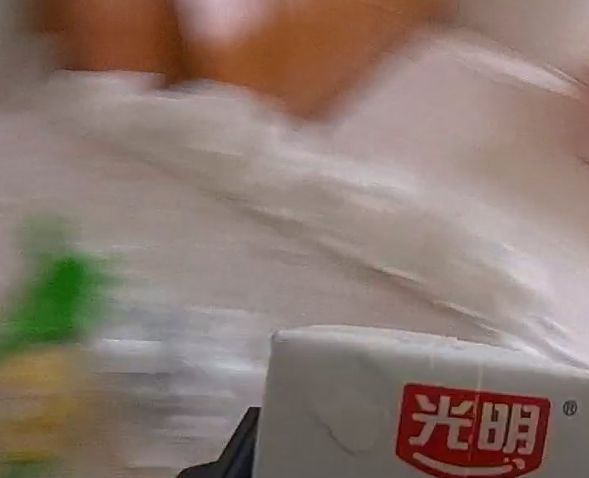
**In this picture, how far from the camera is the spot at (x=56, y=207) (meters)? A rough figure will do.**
Approx. 0.37 meters

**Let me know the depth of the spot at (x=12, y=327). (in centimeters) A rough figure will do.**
Approx. 25 centimeters

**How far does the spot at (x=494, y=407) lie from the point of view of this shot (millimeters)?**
Approx. 75 millimeters

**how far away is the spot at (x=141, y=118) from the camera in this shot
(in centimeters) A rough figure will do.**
Approx. 43 centimeters

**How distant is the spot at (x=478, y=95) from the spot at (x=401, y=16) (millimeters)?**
Approx. 301 millimeters

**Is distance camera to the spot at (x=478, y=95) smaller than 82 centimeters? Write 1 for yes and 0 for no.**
0

